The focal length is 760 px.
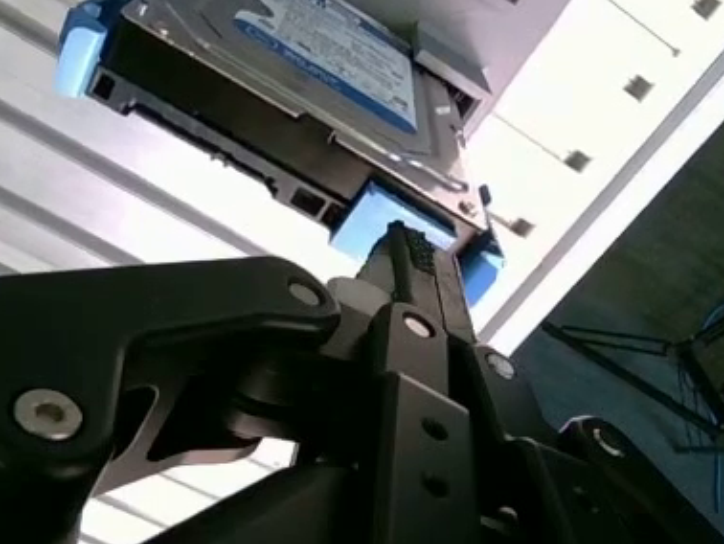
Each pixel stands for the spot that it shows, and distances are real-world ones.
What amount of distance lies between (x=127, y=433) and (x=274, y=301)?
2.8cm

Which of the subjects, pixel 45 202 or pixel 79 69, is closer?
pixel 79 69

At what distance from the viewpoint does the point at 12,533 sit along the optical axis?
7.4 cm

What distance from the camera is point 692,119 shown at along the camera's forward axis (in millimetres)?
337

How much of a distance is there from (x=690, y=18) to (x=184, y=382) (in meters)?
0.291

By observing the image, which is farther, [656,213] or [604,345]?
[604,345]

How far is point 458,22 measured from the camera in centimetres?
30.9

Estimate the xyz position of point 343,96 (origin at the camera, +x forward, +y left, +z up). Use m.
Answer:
(0.203, 0.005, 0.046)

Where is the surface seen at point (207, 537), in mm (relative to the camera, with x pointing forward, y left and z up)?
(74, 15, -26)

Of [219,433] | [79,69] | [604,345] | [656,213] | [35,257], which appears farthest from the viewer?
[604,345]

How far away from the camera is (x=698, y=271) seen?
1.272 m

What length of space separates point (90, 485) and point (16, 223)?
0.322 meters

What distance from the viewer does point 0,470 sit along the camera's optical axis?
0.227 ft

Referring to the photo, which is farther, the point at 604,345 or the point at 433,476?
the point at 604,345

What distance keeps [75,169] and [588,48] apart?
232mm

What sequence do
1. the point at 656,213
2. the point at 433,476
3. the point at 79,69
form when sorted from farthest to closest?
the point at 656,213 → the point at 79,69 → the point at 433,476

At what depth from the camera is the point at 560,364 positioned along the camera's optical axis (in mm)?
1395

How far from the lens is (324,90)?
198 mm

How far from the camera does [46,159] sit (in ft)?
1.145

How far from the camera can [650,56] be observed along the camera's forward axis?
32.4 cm

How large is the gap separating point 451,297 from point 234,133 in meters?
0.071

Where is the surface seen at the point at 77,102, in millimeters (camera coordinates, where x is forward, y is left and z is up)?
(336, 125, 74)

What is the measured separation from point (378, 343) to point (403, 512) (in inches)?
1.52
